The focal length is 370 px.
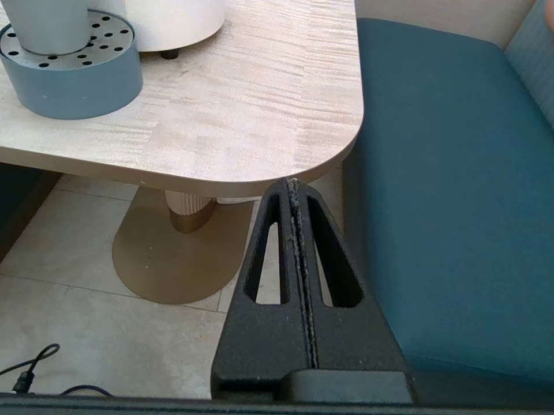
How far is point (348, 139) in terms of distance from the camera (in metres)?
0.366

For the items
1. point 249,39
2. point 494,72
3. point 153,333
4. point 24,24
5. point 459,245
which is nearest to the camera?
point 24,24

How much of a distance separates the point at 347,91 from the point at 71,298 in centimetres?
86.7

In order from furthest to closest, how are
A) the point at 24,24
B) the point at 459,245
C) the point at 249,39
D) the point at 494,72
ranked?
the point at 494,72, the point at 459,245, the point at 249,39, the point at 24,24

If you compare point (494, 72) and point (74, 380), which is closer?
point (74, 380)

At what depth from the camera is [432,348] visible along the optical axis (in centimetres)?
57.8

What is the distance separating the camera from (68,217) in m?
1.082

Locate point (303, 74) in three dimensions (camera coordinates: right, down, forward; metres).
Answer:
(0.031, -0.158, 0.441)

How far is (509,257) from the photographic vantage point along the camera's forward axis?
2.303 ft

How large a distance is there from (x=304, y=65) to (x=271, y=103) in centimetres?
9.4

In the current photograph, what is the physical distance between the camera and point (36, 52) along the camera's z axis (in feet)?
1.034

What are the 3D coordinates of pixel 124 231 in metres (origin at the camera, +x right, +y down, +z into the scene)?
(-0.445, 0.072, 1.065)

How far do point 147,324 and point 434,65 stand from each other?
1.082 meters

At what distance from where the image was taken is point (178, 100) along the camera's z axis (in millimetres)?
383

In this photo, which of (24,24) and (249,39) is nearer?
(24,24)

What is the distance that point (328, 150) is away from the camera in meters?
0.352

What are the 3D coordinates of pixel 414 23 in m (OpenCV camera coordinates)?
(0.477, -0.642, 1.321)

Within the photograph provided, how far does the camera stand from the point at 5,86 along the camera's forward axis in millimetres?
352

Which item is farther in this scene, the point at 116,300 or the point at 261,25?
the point at 116,300

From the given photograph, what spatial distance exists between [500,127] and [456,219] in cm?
37.9

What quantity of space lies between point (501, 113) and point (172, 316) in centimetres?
99.5

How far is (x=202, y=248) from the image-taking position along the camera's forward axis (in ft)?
3.455

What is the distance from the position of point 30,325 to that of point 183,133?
0.821m
